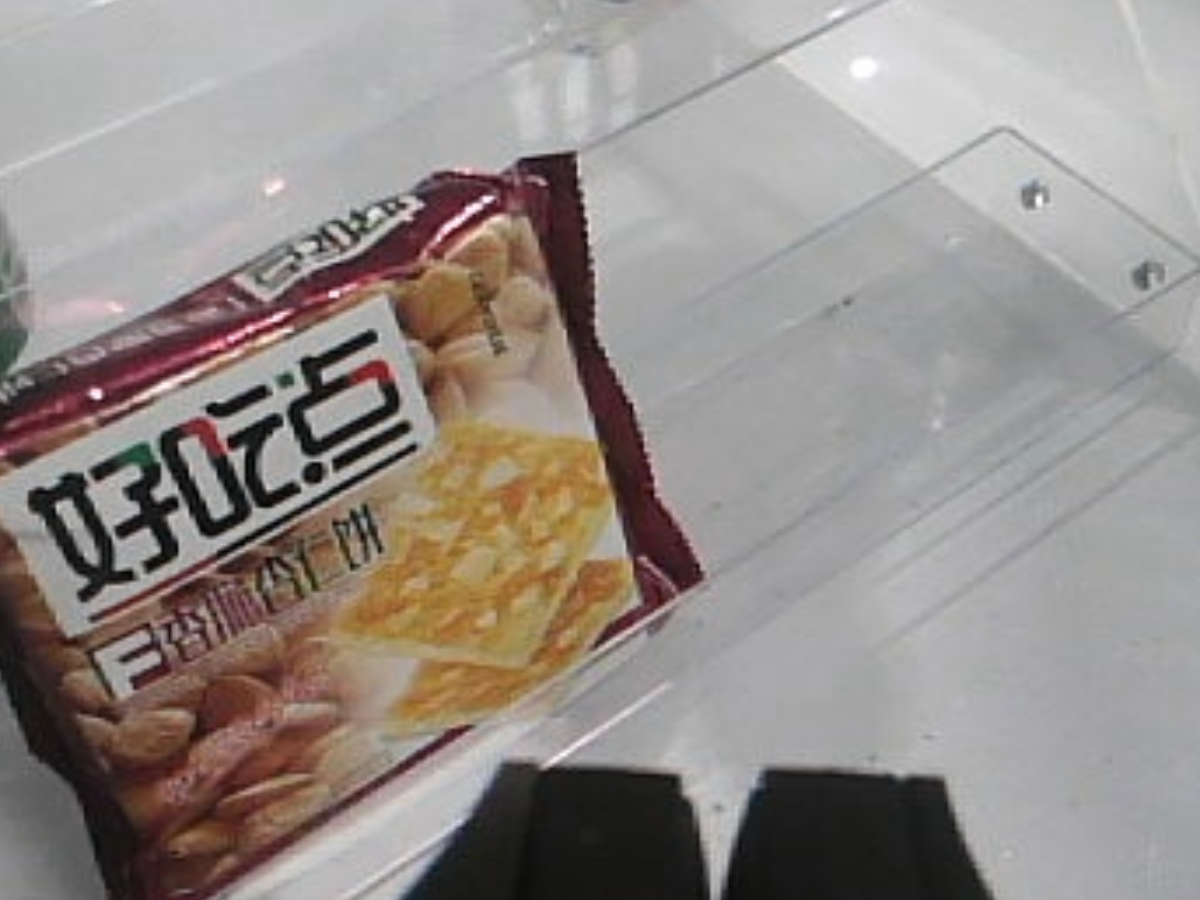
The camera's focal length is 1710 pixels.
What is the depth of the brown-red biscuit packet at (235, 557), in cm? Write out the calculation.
Real size ≈ 13.1 cm
Endpoints: (13, 691), (595, 342)
Size in pixels = √((595 - 13)² + (691 - 342)²) = 679 px
Depth = focal length × real size / size in pixels = 1710 × 13.1 / 679 = 33.0 cm
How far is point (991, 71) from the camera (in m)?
0.566
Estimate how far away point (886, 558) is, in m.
0.437
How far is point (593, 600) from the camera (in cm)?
38.5
